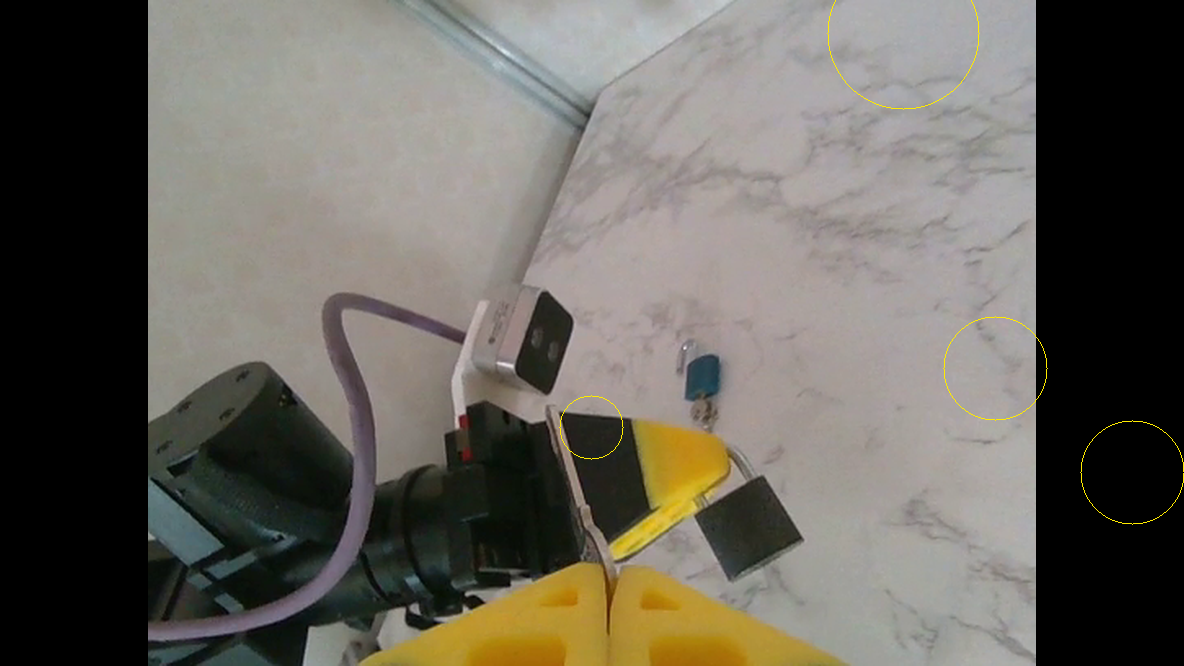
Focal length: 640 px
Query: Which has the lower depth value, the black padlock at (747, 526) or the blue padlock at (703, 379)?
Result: the black padlock
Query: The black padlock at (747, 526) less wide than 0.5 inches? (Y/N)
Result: N
